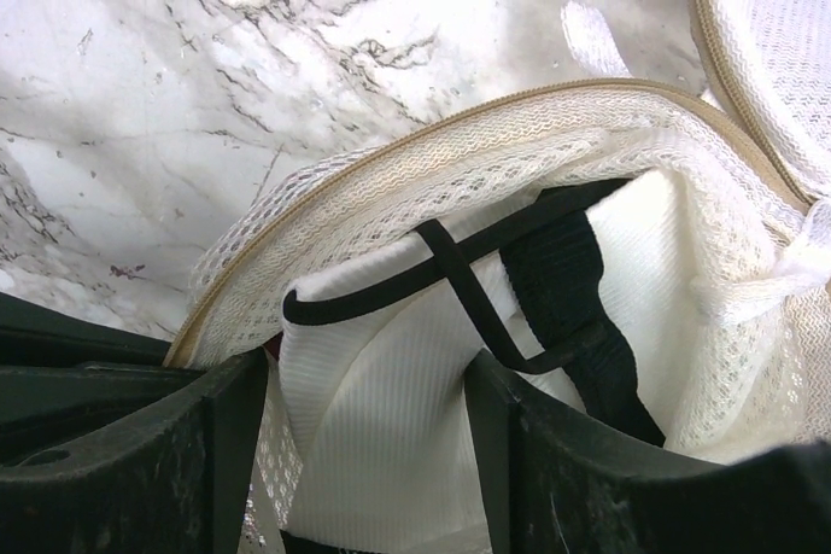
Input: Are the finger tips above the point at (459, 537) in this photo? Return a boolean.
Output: true
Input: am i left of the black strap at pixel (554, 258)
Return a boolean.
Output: true
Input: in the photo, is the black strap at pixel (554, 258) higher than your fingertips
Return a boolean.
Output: true
